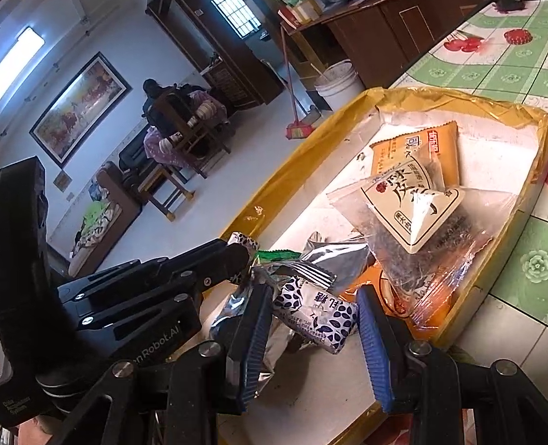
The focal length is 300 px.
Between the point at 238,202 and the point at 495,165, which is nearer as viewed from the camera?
the point at 495,165

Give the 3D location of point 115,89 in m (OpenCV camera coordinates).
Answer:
(-2.669, -2.130, 4.039)

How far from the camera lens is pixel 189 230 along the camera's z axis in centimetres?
250.6

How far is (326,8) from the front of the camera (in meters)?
1.31

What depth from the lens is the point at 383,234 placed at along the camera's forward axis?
146 mm

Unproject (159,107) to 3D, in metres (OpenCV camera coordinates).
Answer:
(-1.166, -1.126, 2.656)

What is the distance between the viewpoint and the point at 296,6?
150.1 cm

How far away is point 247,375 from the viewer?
7.8 cm

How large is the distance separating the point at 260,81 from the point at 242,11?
2.06 metres

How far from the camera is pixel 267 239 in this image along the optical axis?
0.27 metres

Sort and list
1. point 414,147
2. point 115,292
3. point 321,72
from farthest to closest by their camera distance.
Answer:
point 321,72 → point 414,147 → point 115,292

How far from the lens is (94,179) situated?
428.5 centimetres

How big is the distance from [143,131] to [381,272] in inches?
194.79

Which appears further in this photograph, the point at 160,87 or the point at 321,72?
the point at 160,87

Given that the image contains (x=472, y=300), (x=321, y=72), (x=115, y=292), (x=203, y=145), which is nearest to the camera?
(x=472, y=300)

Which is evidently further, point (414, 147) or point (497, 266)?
point (414, 147)

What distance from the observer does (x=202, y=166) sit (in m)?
3.29

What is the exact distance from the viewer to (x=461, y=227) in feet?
0.39

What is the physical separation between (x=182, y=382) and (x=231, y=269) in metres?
0.10

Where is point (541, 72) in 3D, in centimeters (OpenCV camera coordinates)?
(26.1, -15.2, 17.6)

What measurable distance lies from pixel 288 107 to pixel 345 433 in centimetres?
317.5

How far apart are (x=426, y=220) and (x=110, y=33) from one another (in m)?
5.43

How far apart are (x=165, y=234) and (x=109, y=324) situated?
2918mm
